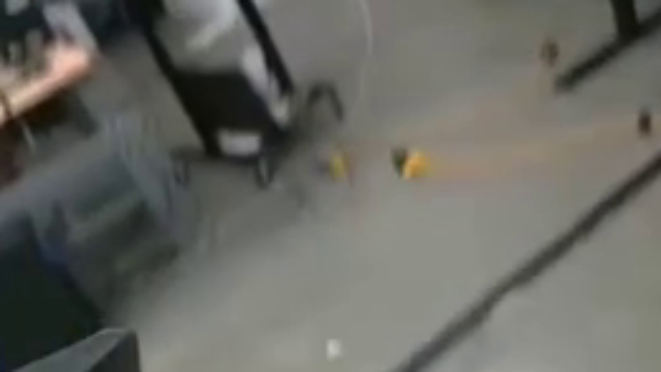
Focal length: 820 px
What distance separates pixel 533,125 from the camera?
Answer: 2.82 m.
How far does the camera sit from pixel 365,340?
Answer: 2.28 m.
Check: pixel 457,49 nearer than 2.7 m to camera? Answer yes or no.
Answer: No.
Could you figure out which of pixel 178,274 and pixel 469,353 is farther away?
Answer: Pixel 178,274.
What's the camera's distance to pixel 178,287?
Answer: 2.97 m.
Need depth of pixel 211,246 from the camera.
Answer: 3.10 m.
